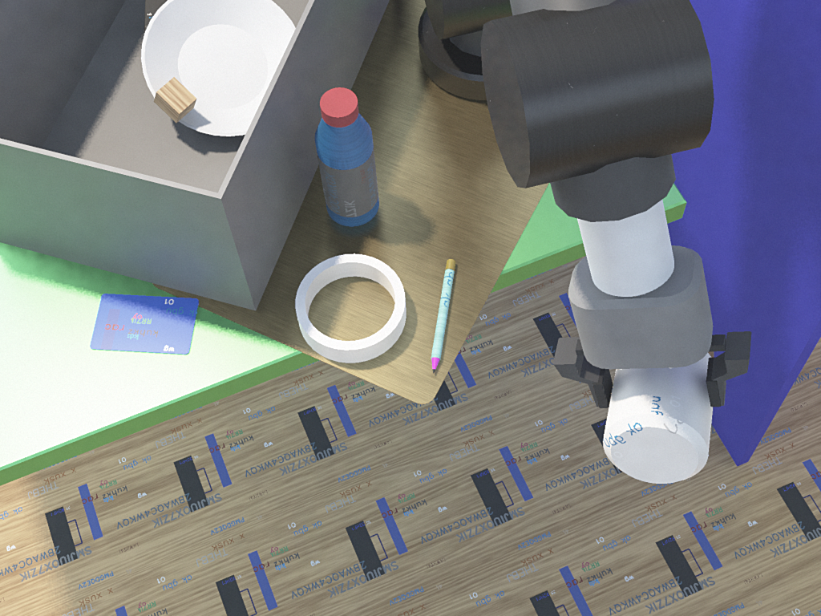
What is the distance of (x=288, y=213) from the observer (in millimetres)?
1032

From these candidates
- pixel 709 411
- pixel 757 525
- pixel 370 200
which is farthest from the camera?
pixel 757 525

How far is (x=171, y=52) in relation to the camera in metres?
1.09

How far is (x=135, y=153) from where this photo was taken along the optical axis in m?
1.09

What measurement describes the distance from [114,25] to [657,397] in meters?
0.69

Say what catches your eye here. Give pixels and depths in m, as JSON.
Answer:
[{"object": "pen", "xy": [442, 313], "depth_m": 0.996}]

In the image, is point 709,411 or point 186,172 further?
point 186,172

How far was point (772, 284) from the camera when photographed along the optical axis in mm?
1523

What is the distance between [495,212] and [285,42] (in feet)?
0.85

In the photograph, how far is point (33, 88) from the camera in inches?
41.80

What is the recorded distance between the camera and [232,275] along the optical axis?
0.97m

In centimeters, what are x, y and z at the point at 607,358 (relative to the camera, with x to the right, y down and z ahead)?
(13.0, 3.3, 77.8)

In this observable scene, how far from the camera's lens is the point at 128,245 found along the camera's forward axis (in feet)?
3.21

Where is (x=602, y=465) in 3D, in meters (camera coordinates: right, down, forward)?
(0.306, 0.251, 1.875)

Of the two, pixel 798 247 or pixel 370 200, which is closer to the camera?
pixel 370 200

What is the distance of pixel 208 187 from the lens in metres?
1.07

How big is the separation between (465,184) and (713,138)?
584 millimetres

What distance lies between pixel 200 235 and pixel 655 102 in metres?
0.42
